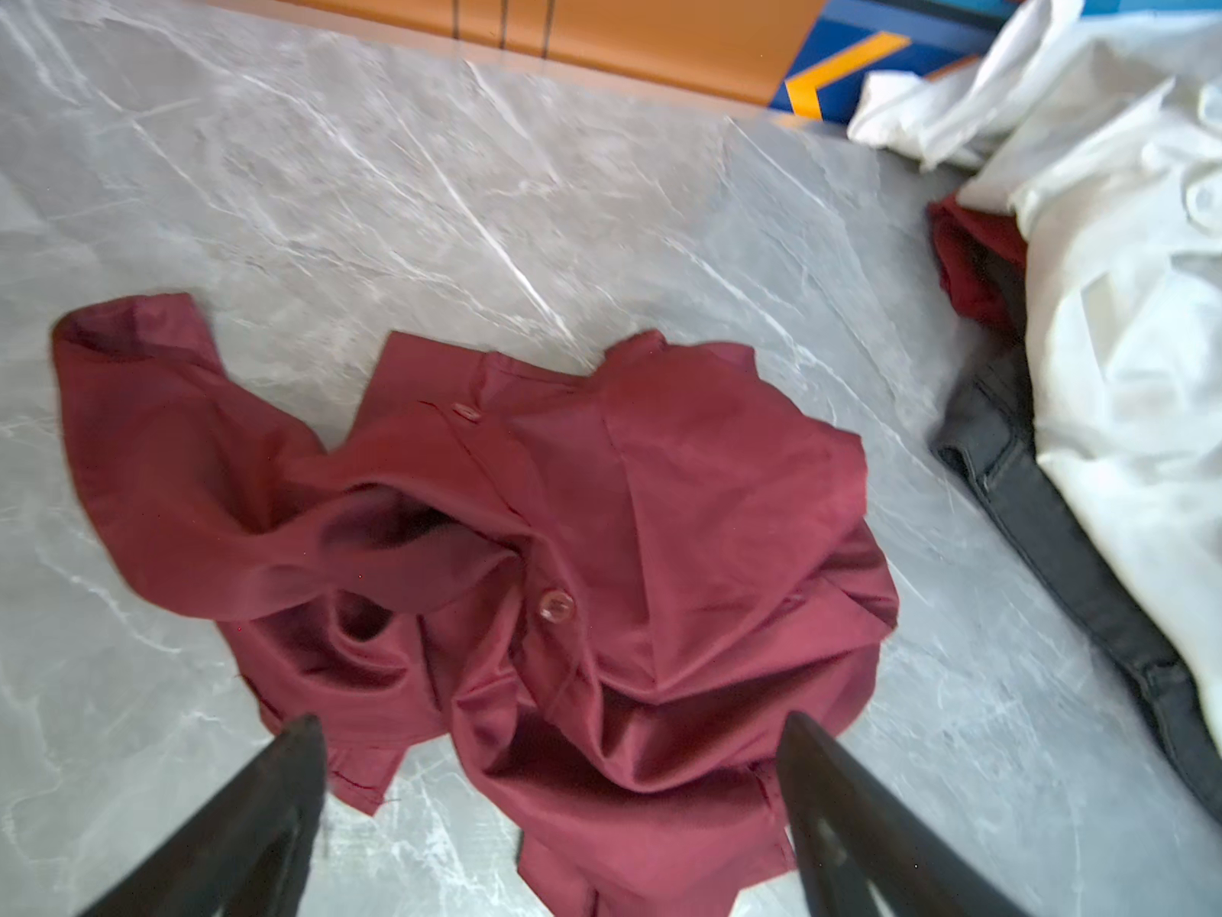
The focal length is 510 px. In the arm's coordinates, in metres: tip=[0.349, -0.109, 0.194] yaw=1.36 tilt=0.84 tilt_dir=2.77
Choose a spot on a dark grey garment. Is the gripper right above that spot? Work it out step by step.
Dark grey garment: pixel (982, 444)
Where the gripper would land: (497, 700)
Error right in the picture ~ 0.318 m
Error up in the picture ~ 0.137 m
Picture right, in the arm's axes = (cos(yaw), sin(yaw)) = (cos(1.36), sin(1.36)) = (0.209, 0.978)
Picture up, in the arm's axes = (-sin(yaw), cos(yaw)) = (-0.978, 0.209)
Move = error right * picture right + error up * picture up = 0.318 * (0.209, 0.978) + 0.137 * (-0.978, 0.209) = (-0.068, 0.340) m
New position = tip + move = (0.349, -0.109) + (-0.068, 0.340) = (0.281, 0.231) m
Length of the move = sqrt((-0.068)**2 + 0.340**2) = 0.347 m
Lined up (within 0.02 m)? 0.347 >= 0.02, so no
